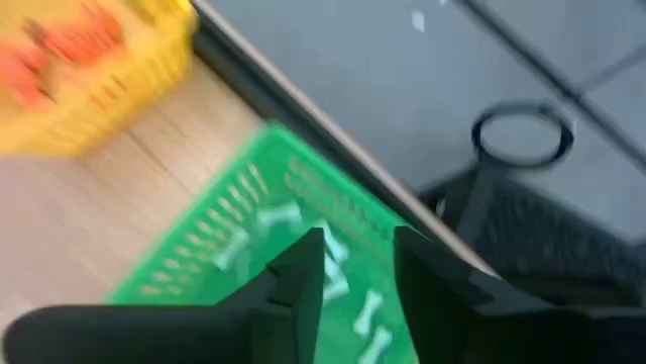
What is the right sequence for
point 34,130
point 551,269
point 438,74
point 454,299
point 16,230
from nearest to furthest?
1. point 454,299
2. point 34,130
3. point 16,230
4. point 551,269
5. point 438,74

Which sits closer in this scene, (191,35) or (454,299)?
(454,299)

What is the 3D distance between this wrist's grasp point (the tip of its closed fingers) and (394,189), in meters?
0.109

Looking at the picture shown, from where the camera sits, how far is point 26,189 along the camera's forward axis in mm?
197

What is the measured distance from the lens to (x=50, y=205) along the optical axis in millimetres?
196

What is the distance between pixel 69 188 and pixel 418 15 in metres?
0.945

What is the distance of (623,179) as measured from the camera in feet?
2.804

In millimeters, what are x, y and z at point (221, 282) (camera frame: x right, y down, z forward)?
(-60, 58, 191)

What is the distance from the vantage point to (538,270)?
226mm

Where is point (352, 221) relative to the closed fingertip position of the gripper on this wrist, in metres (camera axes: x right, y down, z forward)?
(0.007, 0.006, 0.096)

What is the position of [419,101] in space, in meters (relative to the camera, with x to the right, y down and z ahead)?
(0.246, -0.211, 0.849)

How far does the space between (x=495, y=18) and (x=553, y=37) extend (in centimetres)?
19.0

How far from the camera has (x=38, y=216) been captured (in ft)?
0.637

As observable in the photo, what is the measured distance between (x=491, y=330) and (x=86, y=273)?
0.218 metres

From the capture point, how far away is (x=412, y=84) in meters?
0.861

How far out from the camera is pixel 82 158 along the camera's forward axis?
0.199m

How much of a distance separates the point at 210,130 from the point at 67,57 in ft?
0.307

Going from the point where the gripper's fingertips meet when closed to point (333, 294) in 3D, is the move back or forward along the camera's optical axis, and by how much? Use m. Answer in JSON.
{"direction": "forward", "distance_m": 0.087}

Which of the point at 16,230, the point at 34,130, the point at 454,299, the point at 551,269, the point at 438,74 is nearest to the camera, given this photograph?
the point at 454,299

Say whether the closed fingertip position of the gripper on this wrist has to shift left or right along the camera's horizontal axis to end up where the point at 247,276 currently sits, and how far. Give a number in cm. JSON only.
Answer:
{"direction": "left", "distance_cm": 5.6}

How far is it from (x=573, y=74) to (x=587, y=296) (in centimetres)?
98.0

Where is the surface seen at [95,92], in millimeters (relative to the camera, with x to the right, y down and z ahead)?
(-107, -42, 151)

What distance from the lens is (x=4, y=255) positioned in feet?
0.615

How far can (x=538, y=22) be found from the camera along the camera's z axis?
96.7 centimetres

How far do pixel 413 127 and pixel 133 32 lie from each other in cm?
71.0

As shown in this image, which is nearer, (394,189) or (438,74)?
(394,189)

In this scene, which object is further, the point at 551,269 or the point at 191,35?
the point at 551,269
